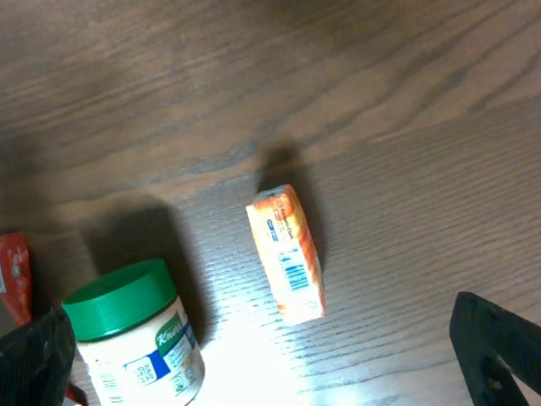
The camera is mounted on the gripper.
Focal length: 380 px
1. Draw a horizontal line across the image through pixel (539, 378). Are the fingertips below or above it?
above
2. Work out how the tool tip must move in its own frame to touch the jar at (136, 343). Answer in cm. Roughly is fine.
7 centimeters to the left, 9 centimeters down, 8 centimeters forward
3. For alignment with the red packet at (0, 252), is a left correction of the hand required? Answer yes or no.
yes
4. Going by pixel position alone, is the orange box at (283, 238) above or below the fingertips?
above
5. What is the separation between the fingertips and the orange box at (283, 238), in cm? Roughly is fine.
11 centimeters
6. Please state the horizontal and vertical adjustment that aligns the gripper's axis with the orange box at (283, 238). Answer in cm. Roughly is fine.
2 centimeters to the right, 4 centimeters down
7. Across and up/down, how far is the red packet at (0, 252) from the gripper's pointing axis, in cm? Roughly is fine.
18 centimeters to the left, 7 centimeters down
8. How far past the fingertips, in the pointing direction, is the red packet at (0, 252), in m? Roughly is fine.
0.15 meters
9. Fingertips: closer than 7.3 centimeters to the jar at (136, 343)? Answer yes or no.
no
